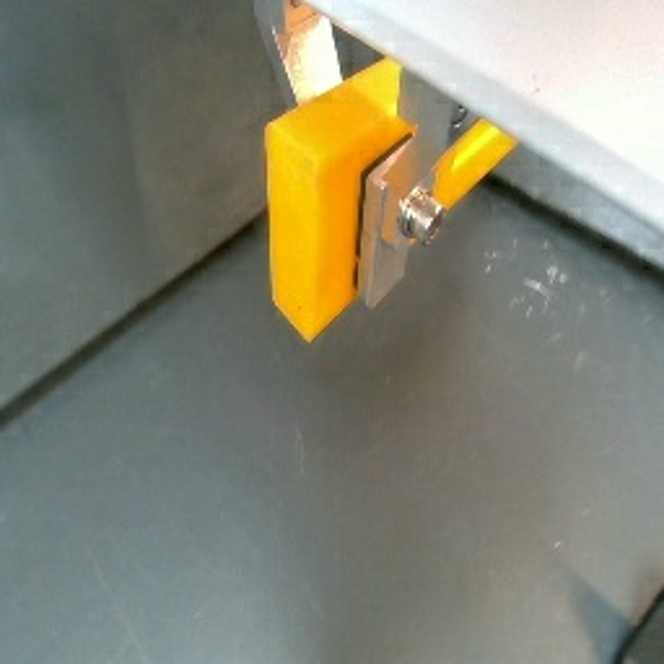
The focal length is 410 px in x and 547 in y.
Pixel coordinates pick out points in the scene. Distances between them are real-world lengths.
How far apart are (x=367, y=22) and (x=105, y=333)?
159 millimetres

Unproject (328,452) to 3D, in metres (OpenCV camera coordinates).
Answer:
(0.002, 0.036, 0.164)

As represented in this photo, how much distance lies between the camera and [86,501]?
15.2 centimetres

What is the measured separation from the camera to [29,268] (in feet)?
0.548

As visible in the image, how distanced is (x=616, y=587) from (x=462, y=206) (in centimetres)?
16.5

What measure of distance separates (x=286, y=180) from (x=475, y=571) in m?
0.118

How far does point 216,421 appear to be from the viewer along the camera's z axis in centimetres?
17.0

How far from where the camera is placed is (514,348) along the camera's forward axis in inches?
7.56

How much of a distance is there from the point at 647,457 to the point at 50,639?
0.742 ft

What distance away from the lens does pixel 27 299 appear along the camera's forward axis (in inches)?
6.55

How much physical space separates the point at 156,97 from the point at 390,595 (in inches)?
7.63

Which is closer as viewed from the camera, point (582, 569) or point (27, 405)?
point (582, 569)

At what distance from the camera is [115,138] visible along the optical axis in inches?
7.29

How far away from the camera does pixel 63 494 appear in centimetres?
15.3

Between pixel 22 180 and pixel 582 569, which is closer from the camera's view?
pixel 582 569

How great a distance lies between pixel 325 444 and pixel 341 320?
5.2 centimetres

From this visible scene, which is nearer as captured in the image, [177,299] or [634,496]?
[634,496]

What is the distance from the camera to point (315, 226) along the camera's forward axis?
4.42 inches

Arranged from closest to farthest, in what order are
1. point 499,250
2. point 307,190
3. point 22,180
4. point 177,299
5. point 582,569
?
point 307,190 < point 582,569 < point 22,180 < point 177,299 < point 499,250

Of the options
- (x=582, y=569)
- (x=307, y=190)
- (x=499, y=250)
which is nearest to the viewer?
(x=307, y=190)

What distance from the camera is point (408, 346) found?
0.192 m

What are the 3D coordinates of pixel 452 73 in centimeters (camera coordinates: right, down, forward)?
(2.3, -3.5, 7.2)

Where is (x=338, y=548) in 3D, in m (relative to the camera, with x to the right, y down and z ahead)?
(0.005, 0.058, 0.146)
